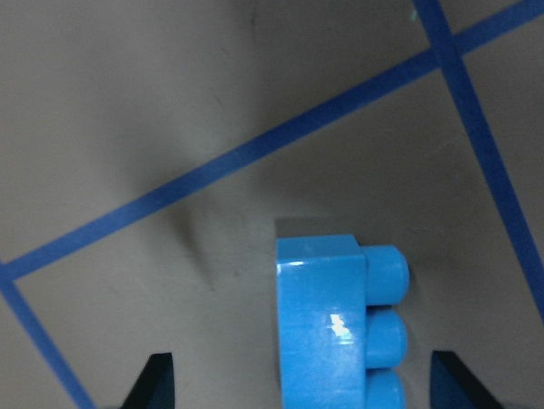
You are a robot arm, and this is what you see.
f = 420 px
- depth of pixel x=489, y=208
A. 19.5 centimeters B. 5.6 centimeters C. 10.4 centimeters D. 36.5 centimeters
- A
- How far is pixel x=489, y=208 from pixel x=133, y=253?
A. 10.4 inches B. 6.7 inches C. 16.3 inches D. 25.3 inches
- B
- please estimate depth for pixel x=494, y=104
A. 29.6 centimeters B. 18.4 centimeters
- B
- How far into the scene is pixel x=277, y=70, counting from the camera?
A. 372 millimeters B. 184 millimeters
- B
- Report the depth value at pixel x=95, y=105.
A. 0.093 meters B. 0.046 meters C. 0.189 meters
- C
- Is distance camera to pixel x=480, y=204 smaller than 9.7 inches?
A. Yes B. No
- A
